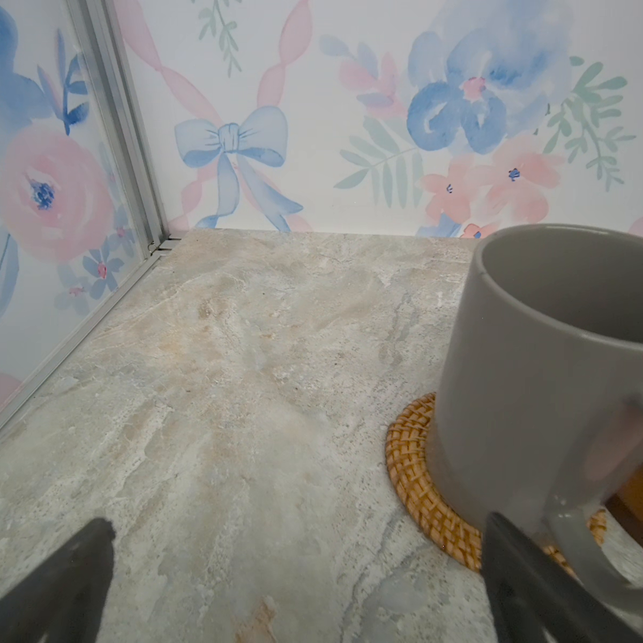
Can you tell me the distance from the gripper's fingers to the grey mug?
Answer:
0.092 meters
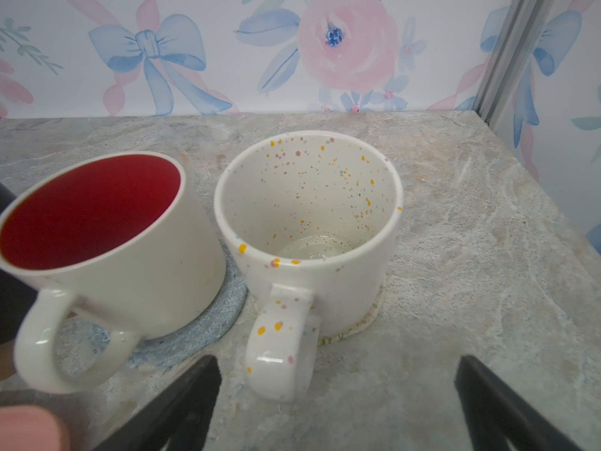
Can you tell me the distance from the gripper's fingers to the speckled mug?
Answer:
0.112 meters
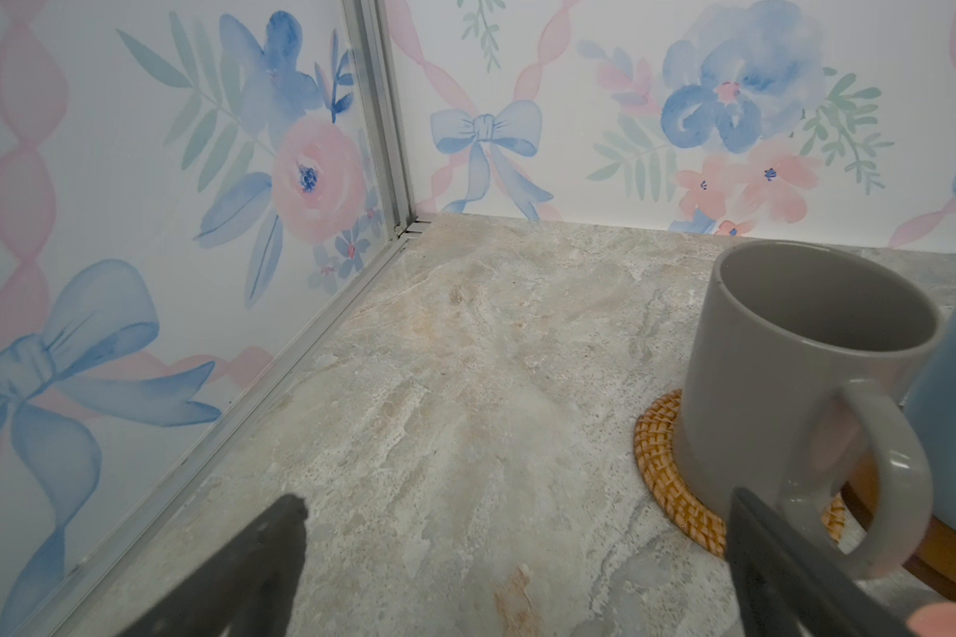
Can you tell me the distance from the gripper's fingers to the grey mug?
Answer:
0.122 meters
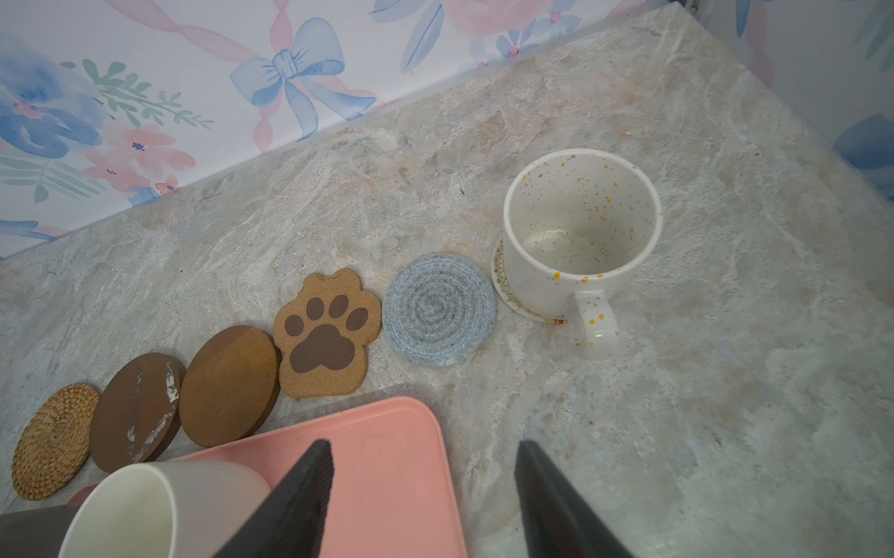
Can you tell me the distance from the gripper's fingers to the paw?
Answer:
0.238 meters
